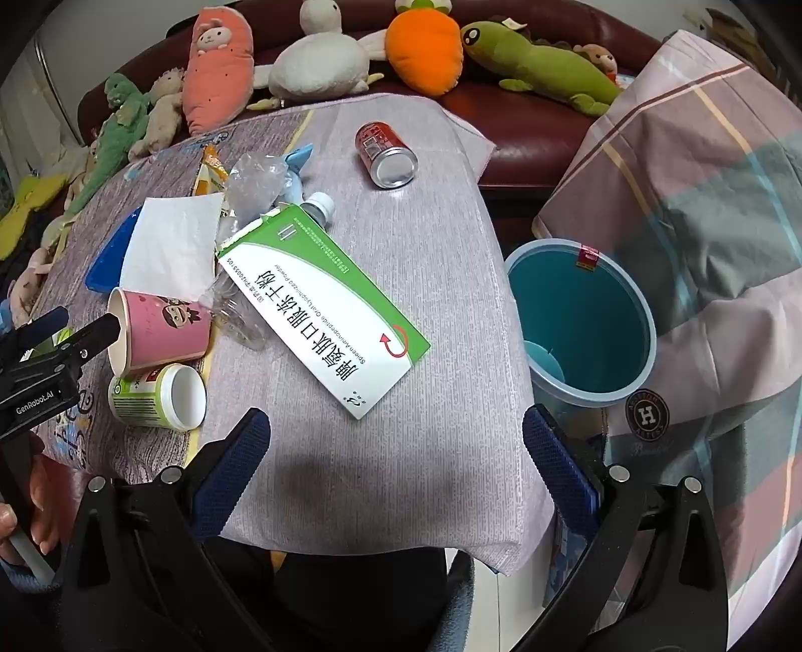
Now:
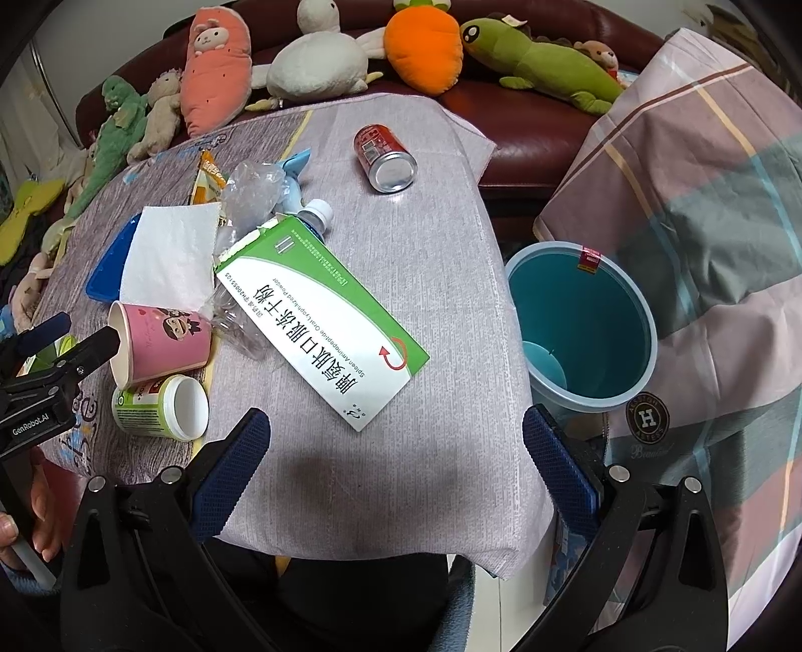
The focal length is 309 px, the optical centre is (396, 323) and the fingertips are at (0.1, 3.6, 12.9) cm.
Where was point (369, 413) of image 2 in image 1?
[369, 401]
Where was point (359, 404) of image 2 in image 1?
[360, 392]
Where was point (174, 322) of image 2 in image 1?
[173, 310]
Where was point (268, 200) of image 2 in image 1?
[271, 191]
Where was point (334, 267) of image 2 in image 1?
[336, 254]
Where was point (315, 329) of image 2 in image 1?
[316, 315]
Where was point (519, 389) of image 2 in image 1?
[519, 381]
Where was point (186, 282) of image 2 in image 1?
[187, 271]
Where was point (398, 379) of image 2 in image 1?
[398, 367]
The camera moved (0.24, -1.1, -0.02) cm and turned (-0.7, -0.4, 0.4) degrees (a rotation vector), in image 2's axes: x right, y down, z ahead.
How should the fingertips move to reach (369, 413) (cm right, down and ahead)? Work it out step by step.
In image 1: (369, 401)
Lens distortion: too large to triangulate
Depth ≈ 19.2 cm
Right of the camera ≈ -1.8 cm
Down from the camera ≈ 5.8 cm
Offset = (right, down, depth) - fingertips = (-1.8, 5.8, 19.2) - (0.1, 3.6, 12.9) = (-1.9, 2.2, 6.3) cm
Would closing now pinch that exact spot? no
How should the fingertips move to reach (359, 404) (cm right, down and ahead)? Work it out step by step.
In image 1: (360, 392)
Lens distortion: too large to triangulate
Depth ≈ 19.1 cm
Right of the camera ≈ -2.4 cm
Down from the camera ≈ 5.2 cm
Offset = (right, down, depth) - fingertips = (-2.4, 5.2, 19.1) - (0.1, 3.6, 12.9) = (-2.5, 1.6, 6.2) cm
Would closing now pinch that exact spot? no
